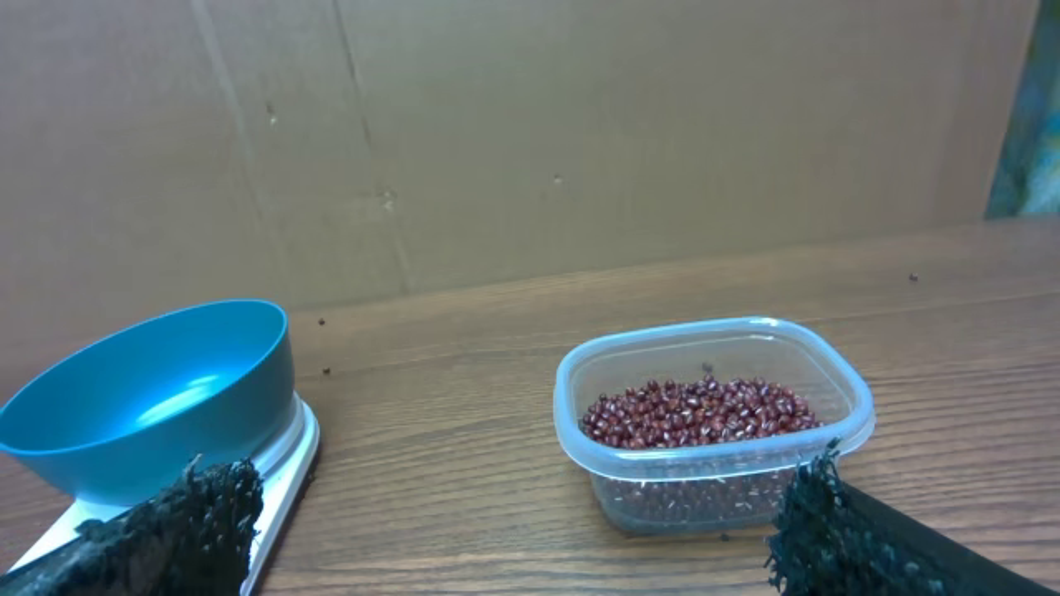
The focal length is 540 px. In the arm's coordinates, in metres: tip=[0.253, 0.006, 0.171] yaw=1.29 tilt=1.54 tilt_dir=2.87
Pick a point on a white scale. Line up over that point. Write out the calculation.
White scale: at (282, 461)
Going straight down, the gripper lands: below the picture
Gap right in the picture ~ -0.190 m
Gap up in the picture ~ 0.200 m
Picture right, in the arm's axes = (cos(yaw), sin(yaw)) = (cos(1.29), sin(1.29)) = (0.277, 0.961)
Picture up, in the arm's axes = (-sin(yaw), cos(yaw)) = (-0.961, 0.277)
Move = gap right * picture right + gap up * picture up = -0.190 * (0.277, 0.961) + 0.200 * (-0.961, 0.277) = (-0.245, -0.127) m
Target = tip + move = (0.253, 0.006) + (-0.245, -0.127) = (0.008, -0.121) m
Length of the move = sqrt((-0.245)**2 + (-0.127)**2) = 0.276 m
Lined up before the move (within 0.02 m)? 0.276 >= 0.02, so no
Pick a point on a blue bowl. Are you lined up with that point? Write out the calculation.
Blue bowl: at (174, 391)
Going straight down, the gripper lands: below the picture
Gap right in the picture ~ -0.297 m
Gap up in the picture ~ 0.265 m
Picture right, in the arm's axes = (cos(yaw), sin(yaw)) = (cos(1.29), sin(1.29)) = (0.277, 0.961)
Picture up, in the arm's axes = (-sin(yaw), cos(yaw)) = (-0.961, 0.277)
Move = gap right * picture right + gap up * picture up = -0.297 * (0.277, 0.961) + 0.265 * (-0.961, 0.277) = (-0.337, -0.212) m
Target = tip + move = (0.253, 0.006) + (-0.337, -0.212) = (-0.084, -0.206) m
Length of the move = sqrt((-0.337)**2 + (-0.212)**2) = 0.398 m
Lined up (within 0.02 m)? 0.398 >= 0.02, so no
